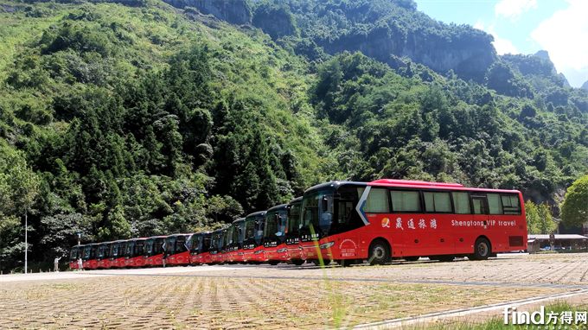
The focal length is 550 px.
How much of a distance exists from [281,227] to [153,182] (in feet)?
143

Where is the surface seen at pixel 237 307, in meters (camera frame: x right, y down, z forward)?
(-0.64, 1.62, 6.16)

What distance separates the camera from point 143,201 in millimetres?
61781

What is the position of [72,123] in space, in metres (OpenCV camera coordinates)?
(-31.91, -6.03, 78.44)

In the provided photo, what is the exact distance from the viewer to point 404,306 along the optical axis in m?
5.66

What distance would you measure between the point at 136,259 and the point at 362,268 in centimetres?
2976

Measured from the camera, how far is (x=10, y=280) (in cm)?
2028

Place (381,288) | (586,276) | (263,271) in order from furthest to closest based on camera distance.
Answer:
(263,271)
(586,276)
(381,288)

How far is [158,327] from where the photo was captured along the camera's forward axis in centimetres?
480

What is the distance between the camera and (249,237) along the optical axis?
102ft

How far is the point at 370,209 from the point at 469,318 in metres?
14.2

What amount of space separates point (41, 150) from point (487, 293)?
72.4 meters

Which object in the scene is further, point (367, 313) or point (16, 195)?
point (16, 195)

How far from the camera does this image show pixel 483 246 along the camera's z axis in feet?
70.5

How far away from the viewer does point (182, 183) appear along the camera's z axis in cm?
6988

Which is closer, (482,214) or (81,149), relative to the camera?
(482,214)

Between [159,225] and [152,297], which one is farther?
[159,225]

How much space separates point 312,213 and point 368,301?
42.4 ft

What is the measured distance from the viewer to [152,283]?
40.5ft

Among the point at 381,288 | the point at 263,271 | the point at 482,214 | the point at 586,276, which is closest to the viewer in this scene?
the point at 381,288

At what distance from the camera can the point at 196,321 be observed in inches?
200

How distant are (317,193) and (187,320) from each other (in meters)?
14.2

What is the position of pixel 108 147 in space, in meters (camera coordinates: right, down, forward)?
(-24.79, -2.37, 72.88)
